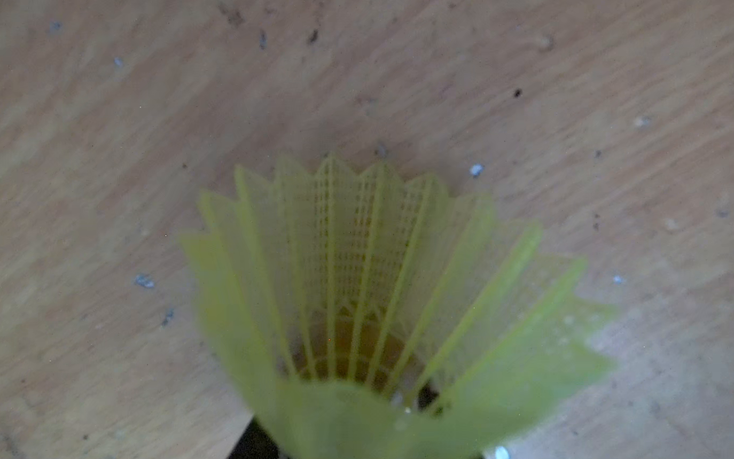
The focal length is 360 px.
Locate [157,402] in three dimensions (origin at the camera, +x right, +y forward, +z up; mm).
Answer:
(-61, 102, -47)

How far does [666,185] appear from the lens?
90 millimetres

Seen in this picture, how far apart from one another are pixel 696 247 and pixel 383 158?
77mm

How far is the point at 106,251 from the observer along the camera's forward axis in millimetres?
94

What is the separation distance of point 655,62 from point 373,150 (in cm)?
6.6

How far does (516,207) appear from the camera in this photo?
0.09 meters

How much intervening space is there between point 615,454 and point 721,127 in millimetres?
80

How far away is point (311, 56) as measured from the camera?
0.280 ft

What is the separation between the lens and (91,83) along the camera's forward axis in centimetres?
8.7

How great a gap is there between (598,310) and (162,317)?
0.12 m

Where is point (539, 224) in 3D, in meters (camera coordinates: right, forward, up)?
(0.042, 0.092, 0.001)

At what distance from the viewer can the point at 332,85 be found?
0.284 ft

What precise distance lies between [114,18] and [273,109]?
0.152ft

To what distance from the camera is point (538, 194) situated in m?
0.09

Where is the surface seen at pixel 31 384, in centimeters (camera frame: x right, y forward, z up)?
(-10.1, 10.2, -4.4)

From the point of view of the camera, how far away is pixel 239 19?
0.275ft

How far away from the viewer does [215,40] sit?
3.34 inches

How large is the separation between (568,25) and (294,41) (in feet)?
0.21
